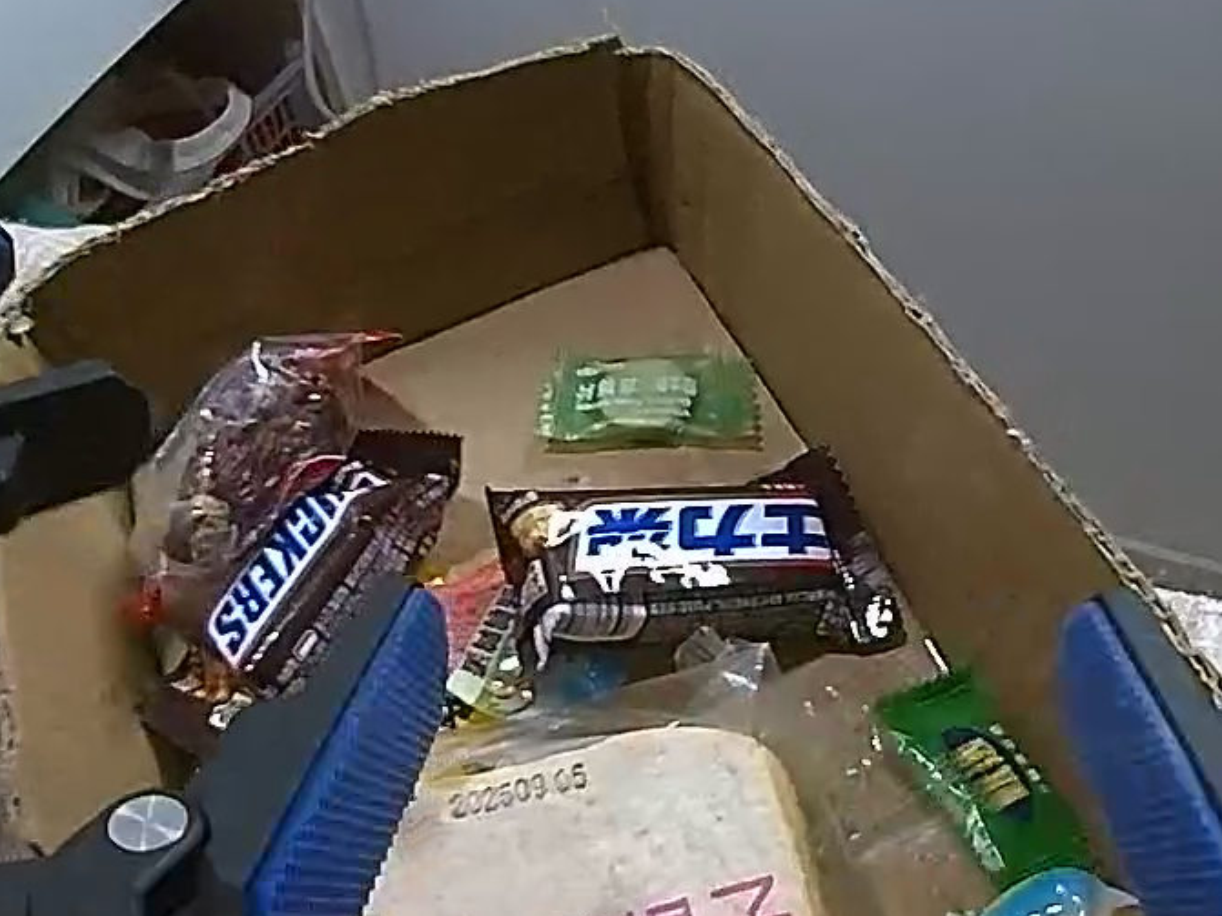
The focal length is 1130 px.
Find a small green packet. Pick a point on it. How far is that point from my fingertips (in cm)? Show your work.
Where the fingertips would meet: pixel (753, 623), depth ≈ 12.9 cm
Small green packet: pixel (601, 399), depth ≈ 25.1 cm
Ahead = object depth - fingertip depth = 25.1 - 12.9 = 12.2 cm
Right of the fingertips ≈ -3.3 cm
Down from the fingertips ≈ -1.7 cm
Distance = sqrt(ahead^2 + right^2 + down^2) = sqrt(12.2^2 + (-3.3)^2 + (-1.7)^2) = 12.8 cm
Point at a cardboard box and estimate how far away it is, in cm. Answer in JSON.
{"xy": [590, 193], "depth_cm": 27.6}
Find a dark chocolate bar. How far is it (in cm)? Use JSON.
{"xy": [773, 556], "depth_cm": 20.8}
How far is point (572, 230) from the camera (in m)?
0.279
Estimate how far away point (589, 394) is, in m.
0.254
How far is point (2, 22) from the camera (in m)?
0.519
